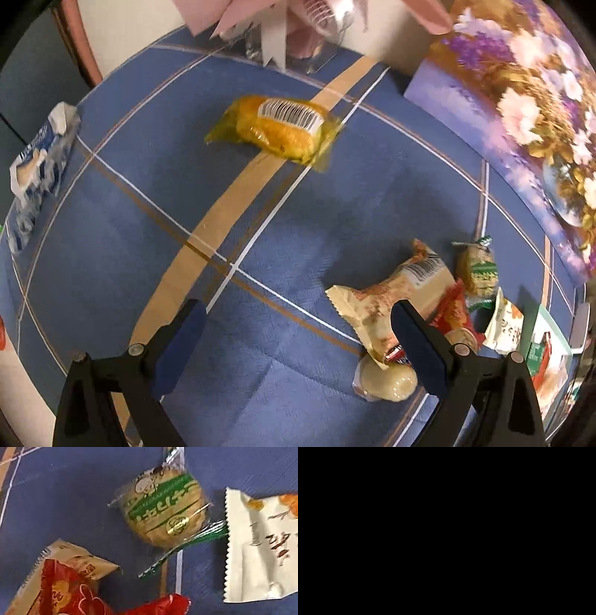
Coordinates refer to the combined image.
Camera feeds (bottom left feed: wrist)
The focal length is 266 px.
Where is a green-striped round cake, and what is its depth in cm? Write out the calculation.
Location: (169, 510)
Edges: (133, 531), (198, 482)
Size in pixels = sqrt((198 - 133)**2 + (531 - 482)**2) = 81 px
Actual size ~ 4.8 cm
Distance = focal length * actual size / size in pixels = 266 * 4.8 / 81 = 15.8 cm
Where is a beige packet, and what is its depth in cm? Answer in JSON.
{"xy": [26, 608], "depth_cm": 14.5}
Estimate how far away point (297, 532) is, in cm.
12.1
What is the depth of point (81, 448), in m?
0.229
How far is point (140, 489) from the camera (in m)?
0.161
